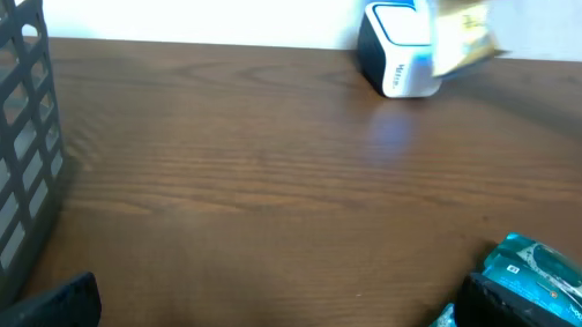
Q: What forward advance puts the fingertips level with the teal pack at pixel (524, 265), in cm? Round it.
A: 9 cm in the pointing direction.
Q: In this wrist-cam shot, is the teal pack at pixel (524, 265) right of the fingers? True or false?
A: true
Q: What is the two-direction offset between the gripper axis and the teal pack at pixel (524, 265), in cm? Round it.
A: It's 14 cm to the right and 7 cm down.
